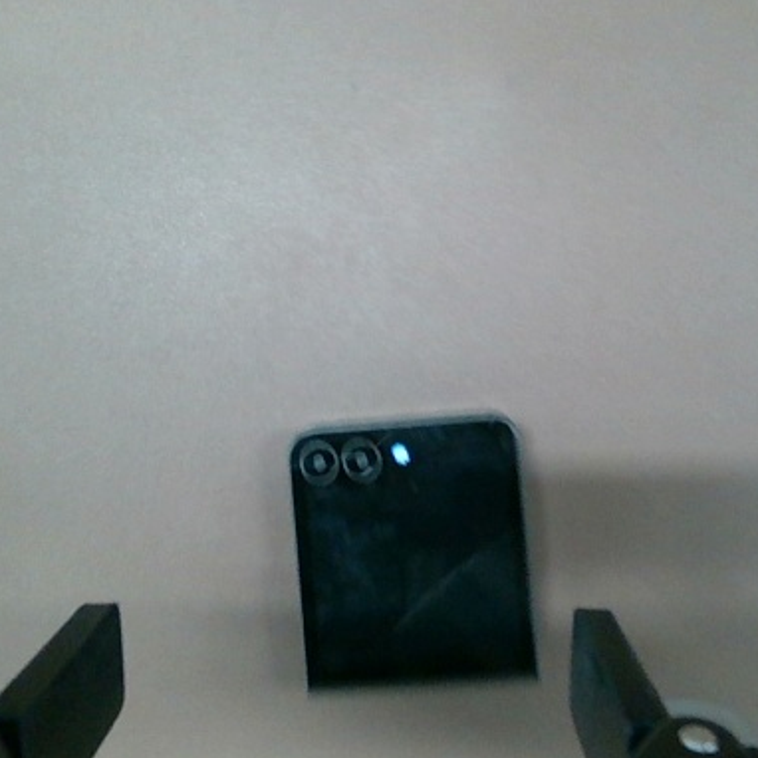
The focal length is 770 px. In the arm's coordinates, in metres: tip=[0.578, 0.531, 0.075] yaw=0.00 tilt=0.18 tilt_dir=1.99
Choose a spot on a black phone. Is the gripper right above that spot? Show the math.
Black phone: pixel (413, 550)
Going straight down, the gripper lands at: (384, 552)
Error right in the picture ~ 0.009 m
Error up in the picture ~ 0.000 m
Picture right, in the arm's axes = (cos(yaw), sin(yaw)) = (cos(0.00), sin(0.00)) = (1.000, 0.000)
Picture up, in the arm's axes = (-sin(yaw), cos(yaw)) = (0.000, 1.000)
Move = error right * picture right + error up * picture up = 0.009 * (1.000, 0.000) + 0.000 * (0.000, 1.000) = (0.009, 0.000) m
New position = tip + move = (0.578, 0.531) + (0.009, 0.000) = (0.587, 0.531) m
Distance to move = sqrt(0.009**2 + 0.000**2) = 0.009 m
Lined up (within 0.02 m)? 0.009 < 0.02, so yes
